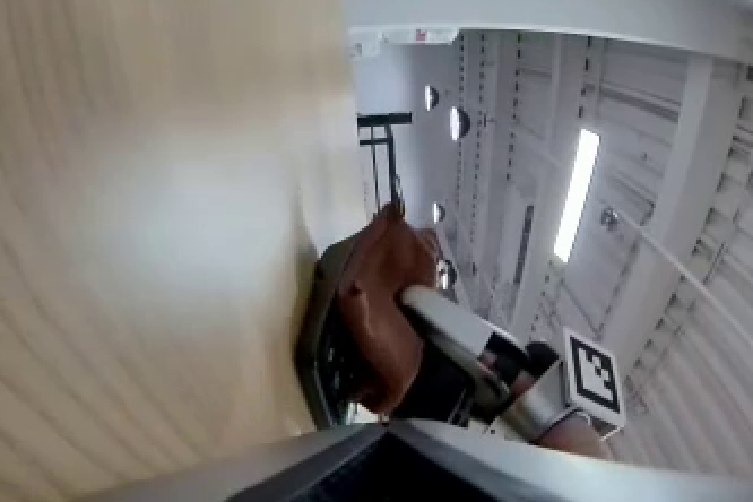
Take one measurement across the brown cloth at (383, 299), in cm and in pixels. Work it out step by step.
Physical span ~ 15.6 cm
Edges: (365, 406), (399, 205)
Span in pixels = sqrt((399 - 365)**2 + (406 - 205)**2) = 204 px
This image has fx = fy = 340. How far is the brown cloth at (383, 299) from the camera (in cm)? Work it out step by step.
Distance = focal length * physical span / span in pixels = 340 * 15.6 / 204 = 26.0 cm
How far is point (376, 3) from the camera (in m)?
1.01
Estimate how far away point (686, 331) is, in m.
2.00
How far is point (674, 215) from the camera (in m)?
1.77
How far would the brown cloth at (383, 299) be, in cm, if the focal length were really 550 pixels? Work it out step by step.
Distance = focal length * physical span / span in pixels = 550 * 15.6 / 204 = 42.1 cm
